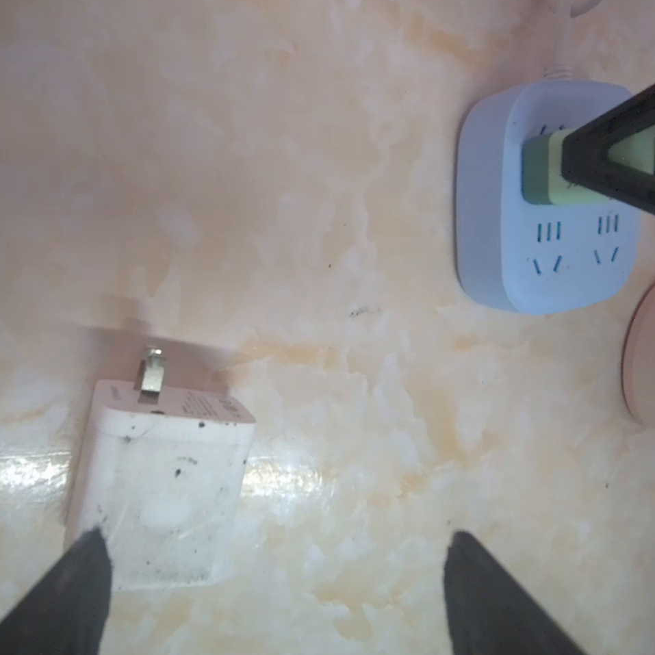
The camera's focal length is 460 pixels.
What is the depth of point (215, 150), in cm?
17.3
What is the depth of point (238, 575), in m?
0.201
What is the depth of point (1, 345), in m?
0.153
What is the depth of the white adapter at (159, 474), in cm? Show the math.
Real size ≈ 5.4 cm
Edge pixels: (80, 457), (239, 491)
Apparent size = sqrt((239 - 80)^2 + (491 - 457)^2) = 163 px
Depth = focal length * real size / apparent size = 460 * 5.4 / 163 = 15.2 cm
